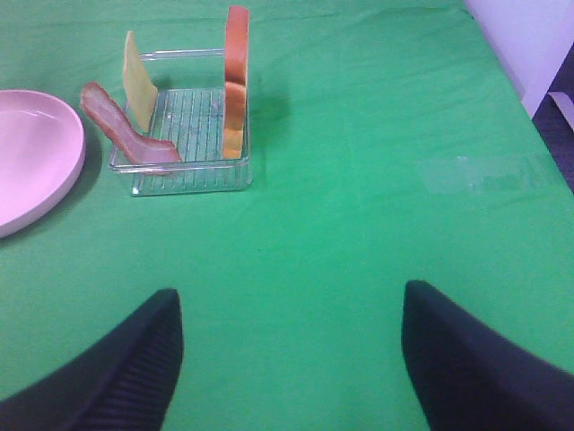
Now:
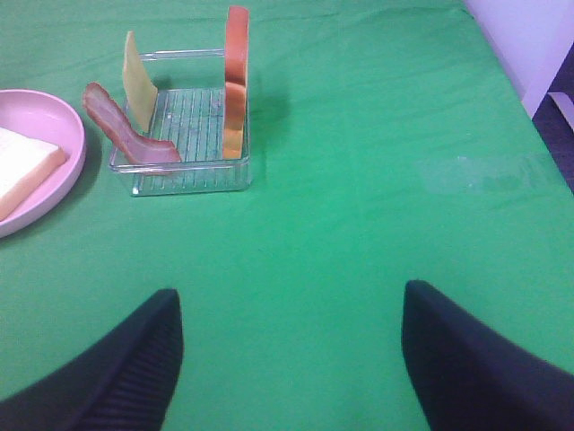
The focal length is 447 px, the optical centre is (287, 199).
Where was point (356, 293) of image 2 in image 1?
[356, 292]
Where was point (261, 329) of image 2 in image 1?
[261, 329]
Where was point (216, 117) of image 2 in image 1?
[216, 116]
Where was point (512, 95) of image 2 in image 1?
[512, 95]
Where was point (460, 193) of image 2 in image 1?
[460, 193]
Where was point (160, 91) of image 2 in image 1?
[159, 90]
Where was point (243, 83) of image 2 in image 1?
[243, 83]
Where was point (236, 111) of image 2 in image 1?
[236, 111]
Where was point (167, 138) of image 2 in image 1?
[167, 138]
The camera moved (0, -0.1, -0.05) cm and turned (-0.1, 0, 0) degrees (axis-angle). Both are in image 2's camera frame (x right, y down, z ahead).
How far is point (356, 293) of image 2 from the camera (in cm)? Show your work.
Same point in image 1: (356, 292)
Lens distortion: small
Without the rotation = (356, 292) rotated by (0.1, 0, 0) degrees = (356, 291)
Shift in y = 291 - 293 = -2 px, too small to triangulate
Estimated depth ≈ 38.5 cm
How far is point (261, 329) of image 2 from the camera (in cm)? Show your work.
Same point in image 1: (261, 329)
Lens distortion: small
Without the rotation = (261, 329) rotated by (0.1, 0, 0) degrees = (261, 328)
Shift in y = 328 - 329 = -1 px, too small to triangulate
Estimated depth ≈ 36.5 cm
